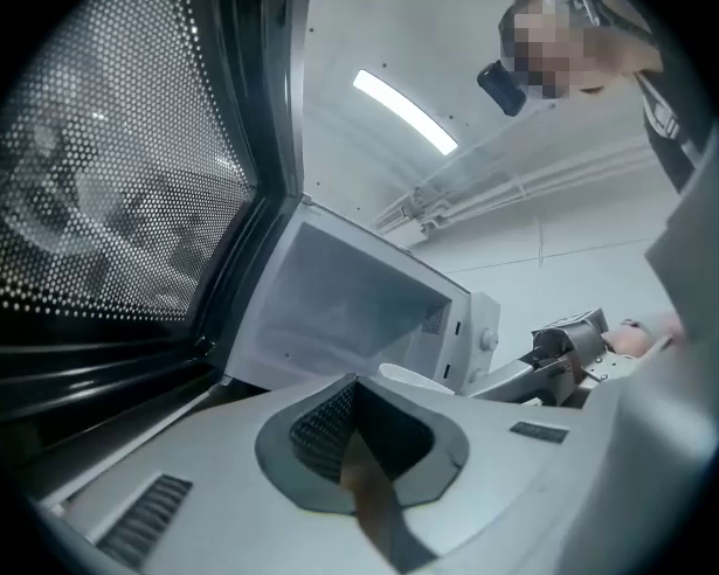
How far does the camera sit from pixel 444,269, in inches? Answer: 104.2 in
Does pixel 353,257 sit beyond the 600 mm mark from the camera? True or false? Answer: false
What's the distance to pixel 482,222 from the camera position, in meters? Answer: 2.342 m
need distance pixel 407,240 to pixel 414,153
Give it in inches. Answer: 62.5 in
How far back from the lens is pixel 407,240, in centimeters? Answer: 338.7 cm
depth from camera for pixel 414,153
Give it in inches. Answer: 87.8 in
